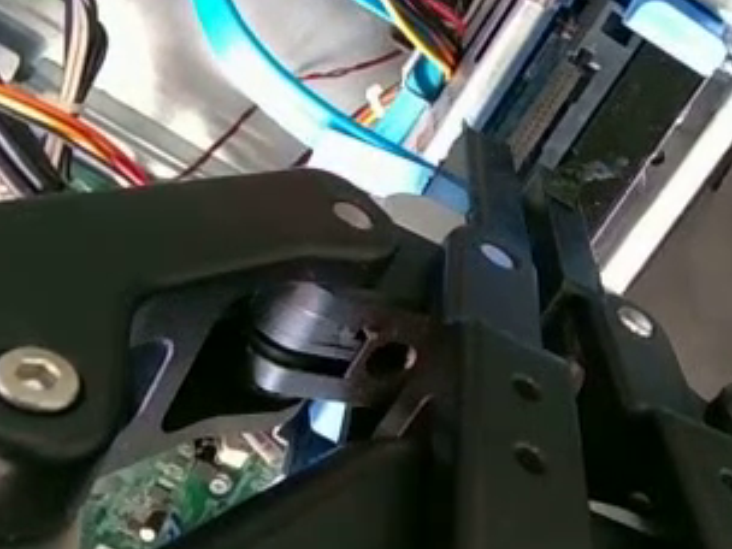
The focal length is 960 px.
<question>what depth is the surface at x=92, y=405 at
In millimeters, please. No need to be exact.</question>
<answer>about 74 mm</answer>
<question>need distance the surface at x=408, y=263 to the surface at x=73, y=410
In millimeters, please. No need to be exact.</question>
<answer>about 54 mm</answer>
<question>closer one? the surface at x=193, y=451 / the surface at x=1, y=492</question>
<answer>the surface at x=1, y=492</answer>
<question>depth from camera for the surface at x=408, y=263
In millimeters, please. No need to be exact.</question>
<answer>about 118 mm</answer>
